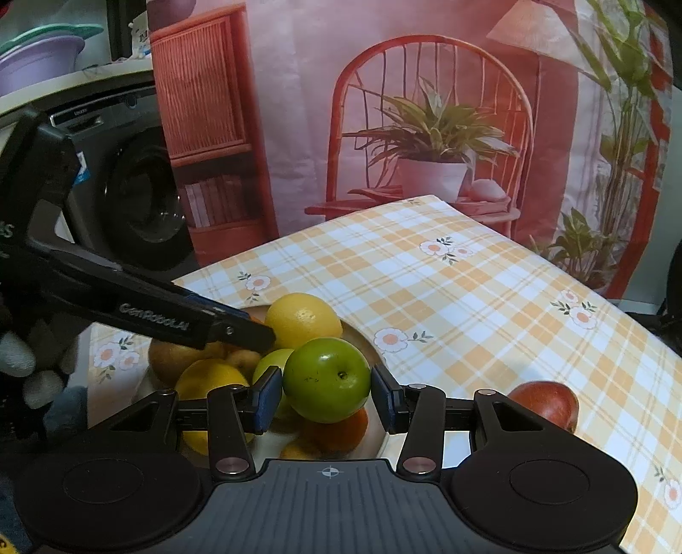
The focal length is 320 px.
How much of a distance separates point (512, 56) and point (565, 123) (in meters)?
0.182

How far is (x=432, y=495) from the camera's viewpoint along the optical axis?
48 millimetres

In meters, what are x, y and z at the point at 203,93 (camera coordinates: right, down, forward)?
(-0.227, -0.378, 0.465)

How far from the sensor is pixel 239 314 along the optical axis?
192 millimetres

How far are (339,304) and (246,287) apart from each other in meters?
0.112

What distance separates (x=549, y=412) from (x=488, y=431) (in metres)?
0.123

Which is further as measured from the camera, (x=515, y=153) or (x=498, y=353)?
(x=515, y=153)

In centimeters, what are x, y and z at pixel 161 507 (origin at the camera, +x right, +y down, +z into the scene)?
(-2.9, 3.6, 4.1)

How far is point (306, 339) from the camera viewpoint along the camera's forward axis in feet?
0.738

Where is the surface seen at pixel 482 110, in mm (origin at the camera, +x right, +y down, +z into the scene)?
(289, -347, 462)

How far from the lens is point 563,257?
0.630 m

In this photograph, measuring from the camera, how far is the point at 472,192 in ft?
1.866

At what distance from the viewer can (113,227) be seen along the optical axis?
76.2 cm

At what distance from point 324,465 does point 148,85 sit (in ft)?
3.867

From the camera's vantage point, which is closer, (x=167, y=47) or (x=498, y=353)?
(x=498, y=353)

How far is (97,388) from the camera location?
245mm

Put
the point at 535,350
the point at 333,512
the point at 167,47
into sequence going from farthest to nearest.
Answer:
the point at 167,47, the point at 535,350, the point at 333,512

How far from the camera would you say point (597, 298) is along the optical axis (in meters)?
0.293

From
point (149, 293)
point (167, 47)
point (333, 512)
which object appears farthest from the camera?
point (167, 47)

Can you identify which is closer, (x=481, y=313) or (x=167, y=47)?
(x=481, y=313)

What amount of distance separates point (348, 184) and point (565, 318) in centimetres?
45.5

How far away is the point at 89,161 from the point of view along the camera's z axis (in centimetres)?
61.6

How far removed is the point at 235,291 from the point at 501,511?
0.341 metres
